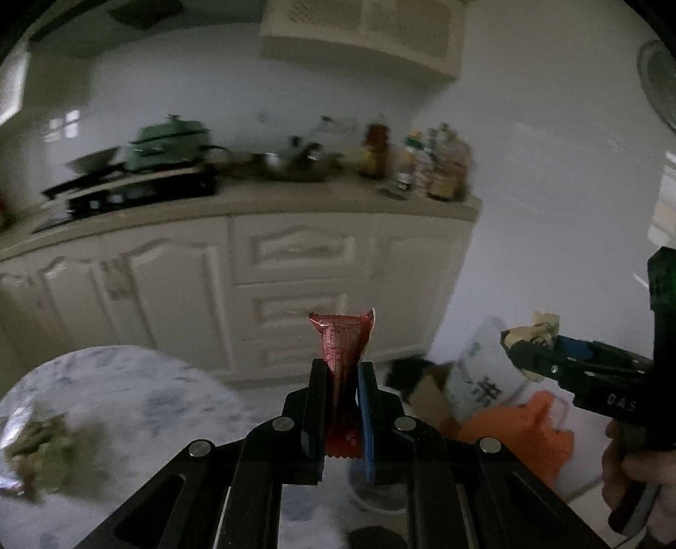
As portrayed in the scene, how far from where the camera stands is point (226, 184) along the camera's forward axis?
2.704 ft

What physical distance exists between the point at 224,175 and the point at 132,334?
658 millimetres

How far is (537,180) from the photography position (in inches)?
25.79

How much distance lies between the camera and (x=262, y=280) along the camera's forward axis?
0.835 meters

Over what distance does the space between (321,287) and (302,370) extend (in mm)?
408

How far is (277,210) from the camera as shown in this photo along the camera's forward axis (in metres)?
0.737

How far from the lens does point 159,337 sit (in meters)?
0.826

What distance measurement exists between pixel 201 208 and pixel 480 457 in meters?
0.762

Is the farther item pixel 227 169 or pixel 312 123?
pixel 312 123

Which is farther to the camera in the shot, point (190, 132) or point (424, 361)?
point (424, 361)

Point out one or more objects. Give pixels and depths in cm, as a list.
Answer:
- red wrapper (342, 345): 12.5 cm
- white printed sack (483, 380): 77.6 cm
- orange bag (518, 434): 60.8 cm
- round marbled table (130, 389): 24.8 cm

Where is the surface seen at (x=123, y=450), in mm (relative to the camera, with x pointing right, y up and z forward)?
(-221, -172, 180)

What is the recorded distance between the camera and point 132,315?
2.465 ft

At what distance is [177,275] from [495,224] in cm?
102.7

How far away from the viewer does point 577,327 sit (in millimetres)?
558

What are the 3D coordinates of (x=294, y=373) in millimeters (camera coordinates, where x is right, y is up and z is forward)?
(-179, -397, 1088)

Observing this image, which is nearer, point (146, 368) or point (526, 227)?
point (146, 368)

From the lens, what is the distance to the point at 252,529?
0.039 m
